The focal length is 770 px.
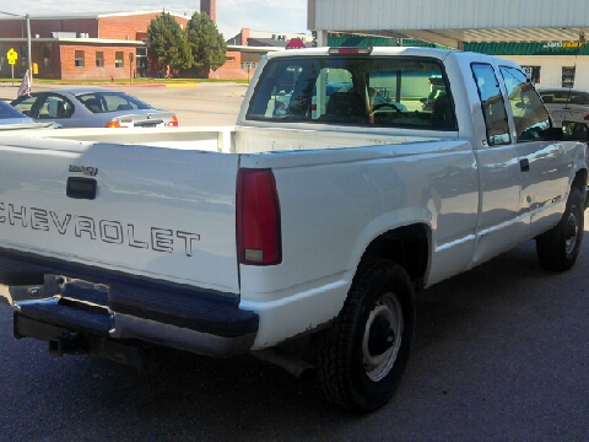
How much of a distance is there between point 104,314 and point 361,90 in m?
2.72

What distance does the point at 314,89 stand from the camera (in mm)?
5670

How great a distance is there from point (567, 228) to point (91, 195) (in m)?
4.79

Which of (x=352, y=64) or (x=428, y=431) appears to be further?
(x=352, y=64)

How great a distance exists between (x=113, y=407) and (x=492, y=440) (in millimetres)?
1988

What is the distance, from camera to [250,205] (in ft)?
10.4

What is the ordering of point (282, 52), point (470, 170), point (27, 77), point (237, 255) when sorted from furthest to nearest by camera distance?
point (27, 77), point (282, 52), point (470, 170), point (237, 255)

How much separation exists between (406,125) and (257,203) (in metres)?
2.32

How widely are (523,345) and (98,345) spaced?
2.92 metres

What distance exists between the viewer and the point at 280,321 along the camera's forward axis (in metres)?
3.30

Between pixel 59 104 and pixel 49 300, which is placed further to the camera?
pixel 59 104

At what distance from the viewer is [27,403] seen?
4155mm

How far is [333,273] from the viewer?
356cm

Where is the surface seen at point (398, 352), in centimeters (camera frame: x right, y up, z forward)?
(57, -73, 424)

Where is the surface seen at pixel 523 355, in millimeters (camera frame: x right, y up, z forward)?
(1491, -875, 4971)

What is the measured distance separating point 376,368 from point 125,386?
145 cm

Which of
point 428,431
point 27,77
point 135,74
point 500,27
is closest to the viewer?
point 428,431

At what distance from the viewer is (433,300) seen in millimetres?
6242

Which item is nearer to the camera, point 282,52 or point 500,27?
point 282,52

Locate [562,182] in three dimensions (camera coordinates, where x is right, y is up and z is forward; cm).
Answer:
(227, 33, 646)

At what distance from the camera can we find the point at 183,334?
322cm

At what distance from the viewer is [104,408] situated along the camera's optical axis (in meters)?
4.13

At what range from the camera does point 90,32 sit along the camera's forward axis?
73709mm
